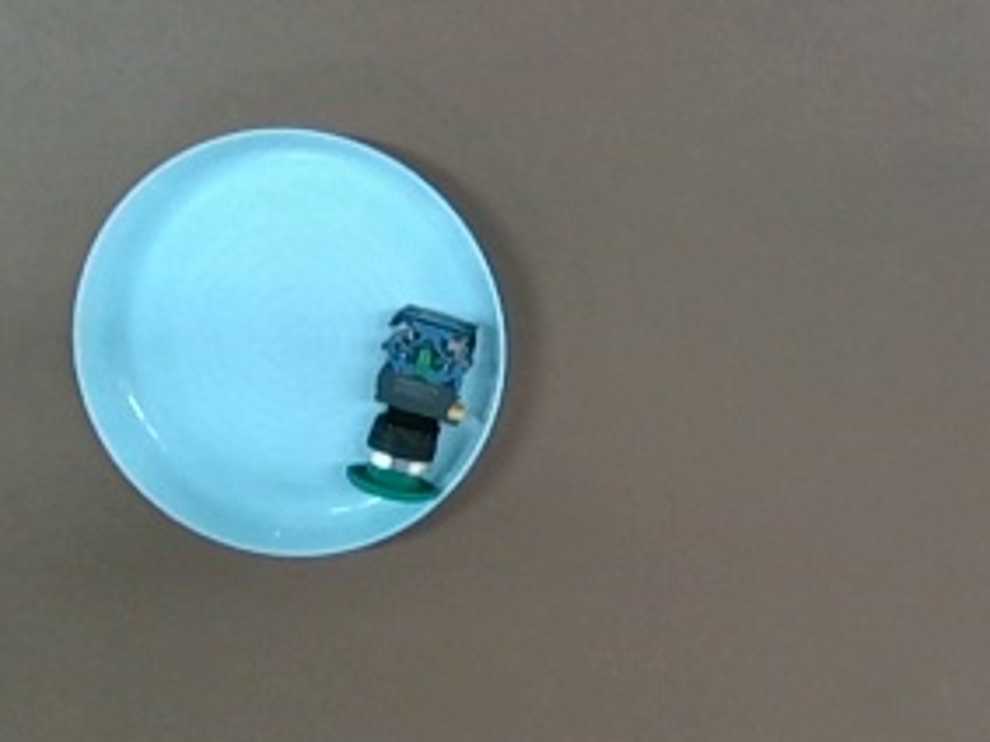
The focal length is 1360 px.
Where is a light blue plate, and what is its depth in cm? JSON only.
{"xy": [246, 274], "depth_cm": 59.2}
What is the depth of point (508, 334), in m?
0.595
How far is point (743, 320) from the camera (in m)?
0.592
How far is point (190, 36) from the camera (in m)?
0.581
